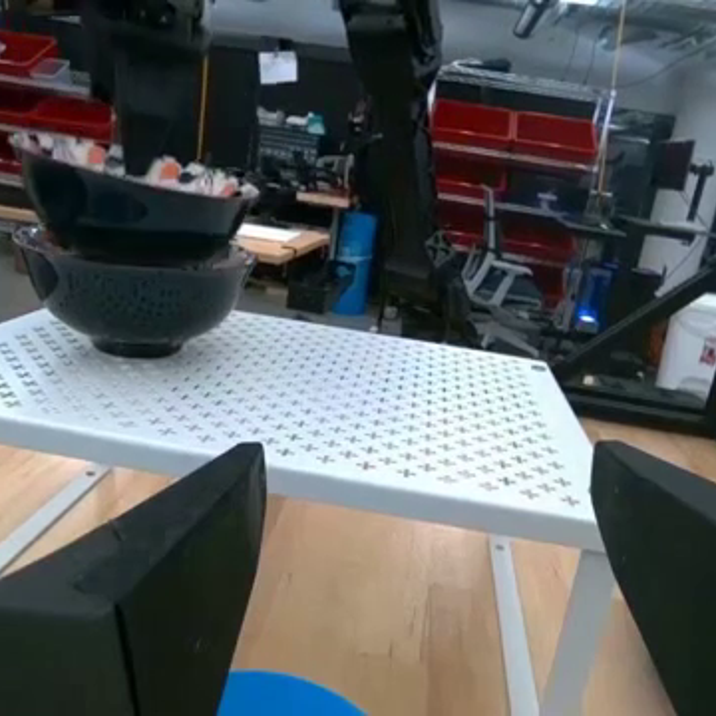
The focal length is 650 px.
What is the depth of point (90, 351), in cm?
32.4
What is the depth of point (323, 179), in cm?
339.3
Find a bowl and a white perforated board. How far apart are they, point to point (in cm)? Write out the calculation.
Bowl: pixel (140, 307), depth ≈ 29.9 cm
White perforated board: pixel (408, 428), depth ≈ 29.1 cm
Offset in the image plane ≈ 13.6 cm
Depth offset = 29.9 − 29.1 = 0.8 cm
Straight-line distance = √(offset in the image plane² + depth offset²) = √(13.6² + 0.8²) = 13.6 cm
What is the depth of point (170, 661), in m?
0.068
